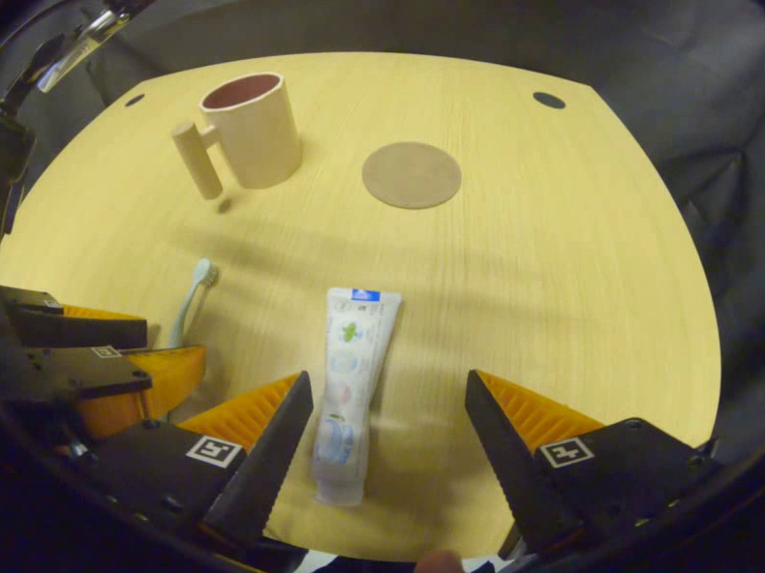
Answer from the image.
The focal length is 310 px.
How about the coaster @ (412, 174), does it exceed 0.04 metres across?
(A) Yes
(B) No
(A) Yes
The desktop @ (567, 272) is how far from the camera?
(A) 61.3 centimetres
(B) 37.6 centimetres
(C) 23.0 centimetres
(C) 23.0 centimetres
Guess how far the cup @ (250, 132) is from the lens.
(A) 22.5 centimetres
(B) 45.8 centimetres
(A) 22.5 centimetres
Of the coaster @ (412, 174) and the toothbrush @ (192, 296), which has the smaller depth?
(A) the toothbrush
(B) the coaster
(A) the toothbrush
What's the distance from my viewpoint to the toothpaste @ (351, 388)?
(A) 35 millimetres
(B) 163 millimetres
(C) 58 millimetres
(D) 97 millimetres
(B) 163 millimetres
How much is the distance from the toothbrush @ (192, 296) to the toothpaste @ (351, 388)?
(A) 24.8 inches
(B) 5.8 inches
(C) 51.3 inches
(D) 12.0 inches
(B) 5.8 inches
